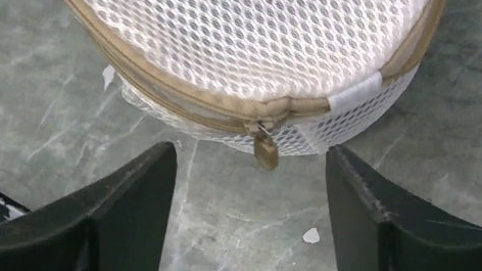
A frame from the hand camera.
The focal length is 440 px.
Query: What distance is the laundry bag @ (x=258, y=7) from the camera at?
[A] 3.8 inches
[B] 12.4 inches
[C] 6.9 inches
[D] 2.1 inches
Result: [C]
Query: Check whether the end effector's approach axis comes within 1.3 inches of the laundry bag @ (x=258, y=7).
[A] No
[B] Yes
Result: [B]
